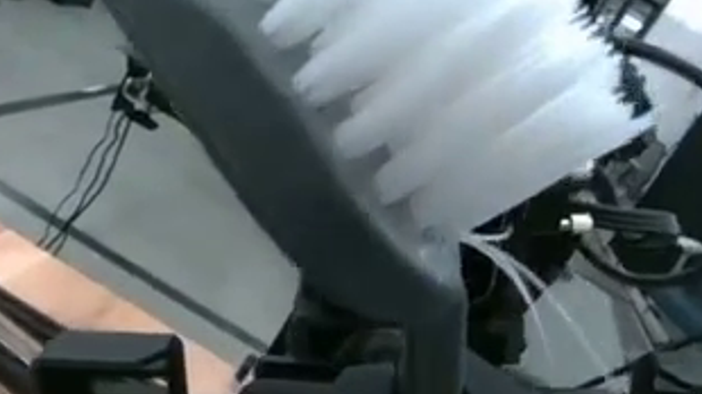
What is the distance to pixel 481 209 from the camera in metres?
0.08

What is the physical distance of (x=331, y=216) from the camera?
2.95 inches

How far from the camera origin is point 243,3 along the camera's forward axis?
0.251ft

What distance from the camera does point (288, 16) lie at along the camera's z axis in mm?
75

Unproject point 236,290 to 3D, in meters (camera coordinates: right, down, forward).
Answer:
(-0.425, 0.350, 2.696)

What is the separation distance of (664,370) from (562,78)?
5.40 inches

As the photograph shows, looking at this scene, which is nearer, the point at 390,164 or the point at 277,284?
the point at 390,164

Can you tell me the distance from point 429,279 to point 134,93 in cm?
98.2

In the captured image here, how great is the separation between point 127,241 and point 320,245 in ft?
8.67

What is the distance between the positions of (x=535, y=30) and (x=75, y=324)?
57.5 cm

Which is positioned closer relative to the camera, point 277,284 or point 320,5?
point 320,5

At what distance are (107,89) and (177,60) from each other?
3857mm

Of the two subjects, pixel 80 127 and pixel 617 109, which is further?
pixel 80 127

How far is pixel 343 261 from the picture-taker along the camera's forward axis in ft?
0.25

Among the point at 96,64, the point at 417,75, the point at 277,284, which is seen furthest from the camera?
the point at 96,64

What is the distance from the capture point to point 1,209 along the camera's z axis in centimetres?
227.9

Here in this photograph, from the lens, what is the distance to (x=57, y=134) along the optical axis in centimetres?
295.6

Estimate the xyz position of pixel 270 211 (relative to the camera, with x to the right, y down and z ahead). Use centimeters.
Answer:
(-0.8, 0.2, 7.6)

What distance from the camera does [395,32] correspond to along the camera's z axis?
7.5cm

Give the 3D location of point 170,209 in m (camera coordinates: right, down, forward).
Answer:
(-0.740, 0.053, 3.000)

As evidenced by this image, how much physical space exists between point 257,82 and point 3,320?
20.47 inches

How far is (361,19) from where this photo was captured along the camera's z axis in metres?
0.07

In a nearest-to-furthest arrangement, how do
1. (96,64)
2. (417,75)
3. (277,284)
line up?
1. (417,75)
2. (277,284)
3. (96,64)
